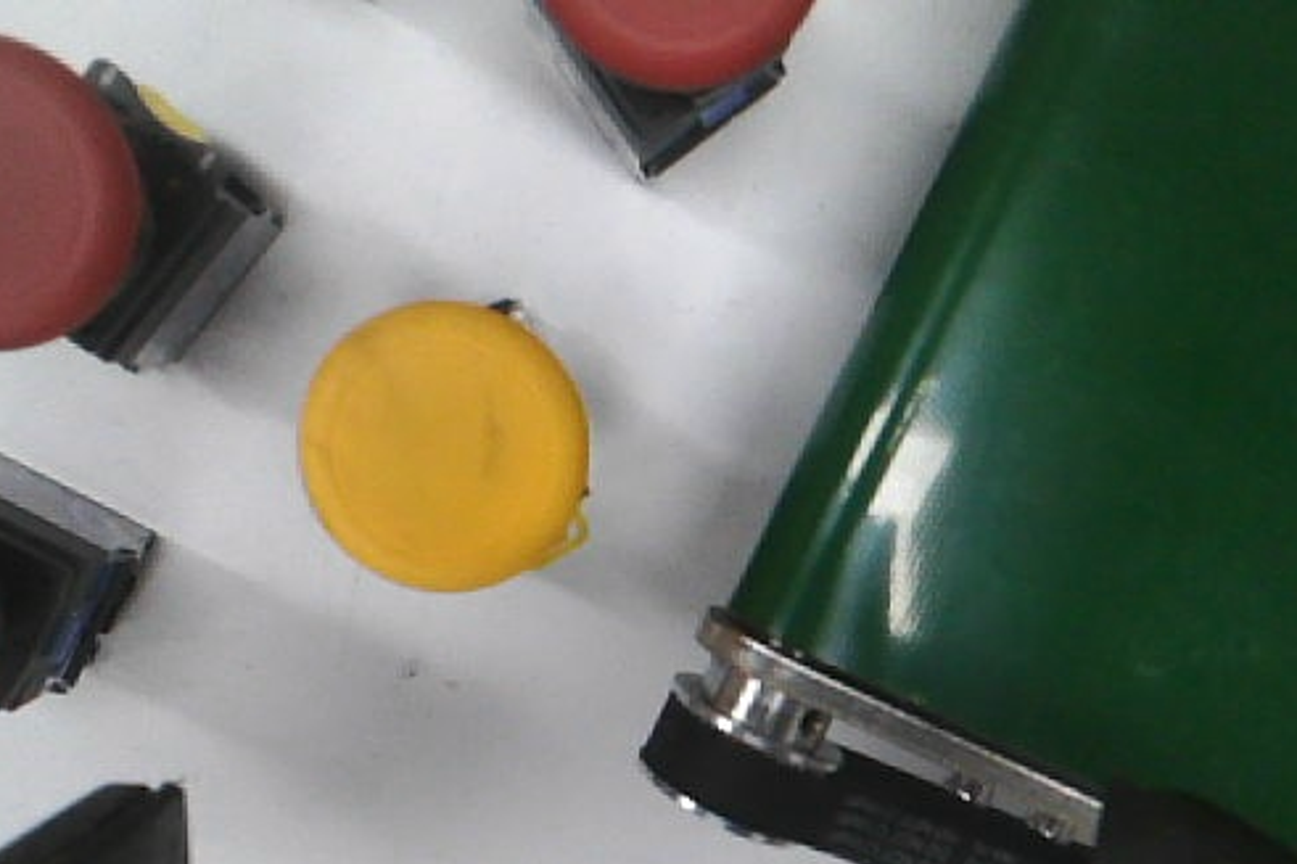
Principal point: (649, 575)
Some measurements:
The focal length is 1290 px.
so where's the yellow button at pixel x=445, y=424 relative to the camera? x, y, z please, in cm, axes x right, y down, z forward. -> [-2.7, -2.0, 17.1]
